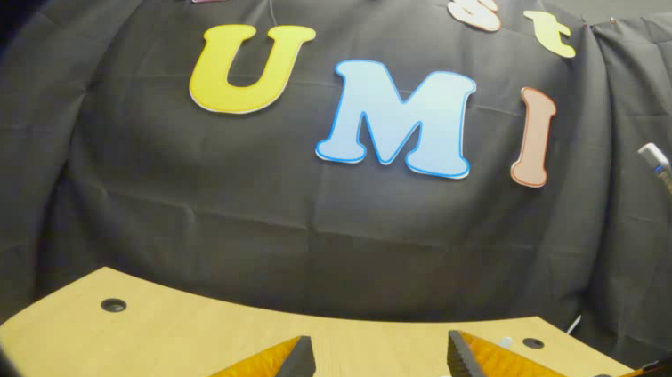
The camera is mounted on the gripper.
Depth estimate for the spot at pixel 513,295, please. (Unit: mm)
746
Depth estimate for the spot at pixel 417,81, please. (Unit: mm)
781
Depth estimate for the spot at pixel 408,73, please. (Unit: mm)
783
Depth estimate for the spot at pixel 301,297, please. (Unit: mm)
736
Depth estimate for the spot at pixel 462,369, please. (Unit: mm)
92
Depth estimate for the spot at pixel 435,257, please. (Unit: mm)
754
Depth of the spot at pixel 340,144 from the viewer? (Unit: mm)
767
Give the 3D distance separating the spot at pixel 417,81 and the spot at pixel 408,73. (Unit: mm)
40
